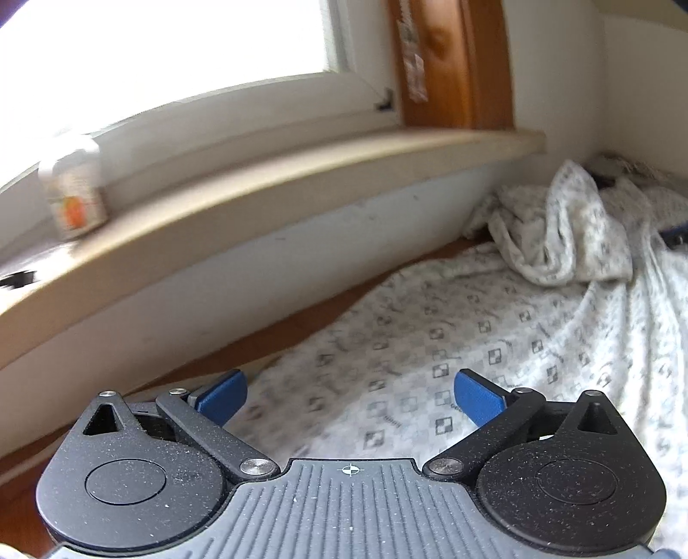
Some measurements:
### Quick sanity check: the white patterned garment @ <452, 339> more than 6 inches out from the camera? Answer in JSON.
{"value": true}

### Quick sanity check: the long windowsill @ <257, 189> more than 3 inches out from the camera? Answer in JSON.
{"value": true}

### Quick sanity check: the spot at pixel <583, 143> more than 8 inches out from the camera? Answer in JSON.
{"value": true}

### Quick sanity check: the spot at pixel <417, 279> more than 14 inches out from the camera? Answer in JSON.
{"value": false}

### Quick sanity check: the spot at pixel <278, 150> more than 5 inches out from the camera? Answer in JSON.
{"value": true}

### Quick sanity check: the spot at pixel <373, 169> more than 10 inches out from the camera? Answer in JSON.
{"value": false}

